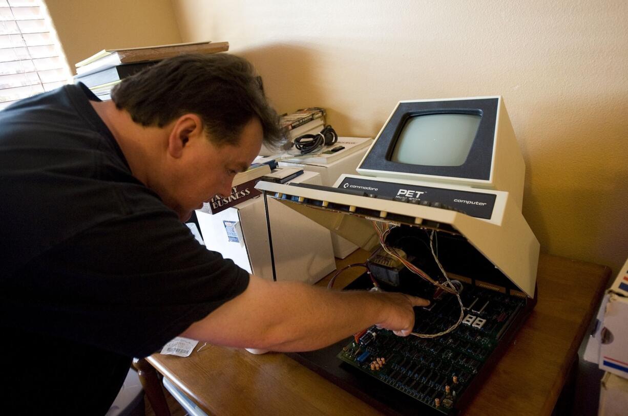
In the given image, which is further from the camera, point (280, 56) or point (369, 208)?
point (280, 56)

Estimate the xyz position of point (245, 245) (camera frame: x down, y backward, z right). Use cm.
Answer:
(10, -108, -19)

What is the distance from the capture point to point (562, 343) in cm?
82

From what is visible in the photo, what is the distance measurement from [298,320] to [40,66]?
1.90 metres

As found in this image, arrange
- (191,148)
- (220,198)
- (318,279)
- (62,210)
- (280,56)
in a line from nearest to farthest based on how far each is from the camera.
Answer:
1. (62,210)
2. (191,148)
3. (220,198)
4. (318,279)
5. (280,56)

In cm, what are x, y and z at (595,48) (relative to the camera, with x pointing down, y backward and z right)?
(-36, -89, 64)

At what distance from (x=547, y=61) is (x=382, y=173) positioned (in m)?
0.51

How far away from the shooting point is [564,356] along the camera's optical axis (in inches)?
31.0

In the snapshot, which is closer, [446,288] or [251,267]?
[446,288]

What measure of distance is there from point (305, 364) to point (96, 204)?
56cm

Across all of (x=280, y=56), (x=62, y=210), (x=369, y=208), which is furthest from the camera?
(x=280, y=56)

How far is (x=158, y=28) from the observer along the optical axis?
81.0 inches

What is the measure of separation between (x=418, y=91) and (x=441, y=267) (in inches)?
25.9

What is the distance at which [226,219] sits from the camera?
1.11 metres

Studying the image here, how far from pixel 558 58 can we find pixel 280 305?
35.1 inches

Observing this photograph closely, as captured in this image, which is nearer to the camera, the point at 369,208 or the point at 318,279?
the point at 369,208

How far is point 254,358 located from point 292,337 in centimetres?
34

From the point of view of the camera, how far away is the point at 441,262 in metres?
0.96

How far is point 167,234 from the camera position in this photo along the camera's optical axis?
1.91 feet

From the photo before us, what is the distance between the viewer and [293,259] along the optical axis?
119cm

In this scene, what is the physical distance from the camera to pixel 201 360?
98 centimetres

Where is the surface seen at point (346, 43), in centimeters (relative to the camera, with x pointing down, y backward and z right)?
(-57, -136, 11)

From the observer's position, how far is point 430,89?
3.95 feet
